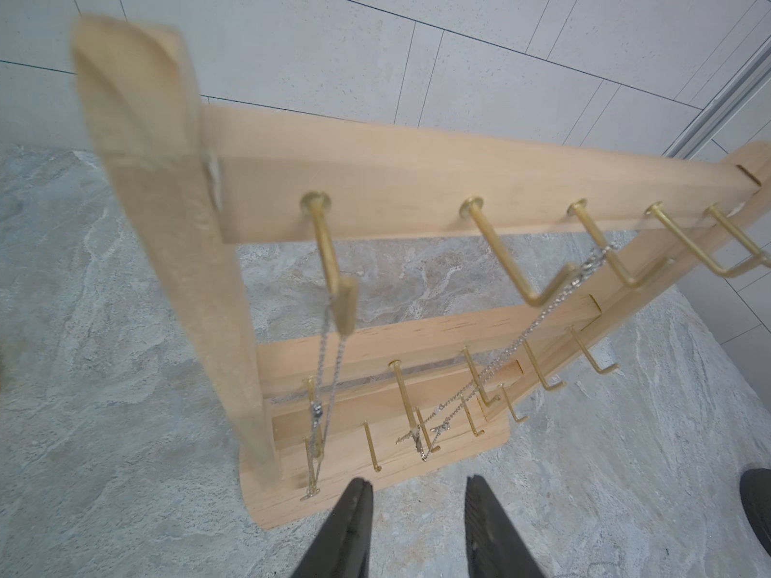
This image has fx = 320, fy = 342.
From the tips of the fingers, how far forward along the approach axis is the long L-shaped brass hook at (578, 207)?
1.7 in.
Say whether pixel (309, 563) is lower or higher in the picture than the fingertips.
Lower.
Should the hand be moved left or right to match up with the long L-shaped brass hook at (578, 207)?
Right.
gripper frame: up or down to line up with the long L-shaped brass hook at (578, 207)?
Up.
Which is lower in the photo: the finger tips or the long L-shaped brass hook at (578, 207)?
The finger tips.
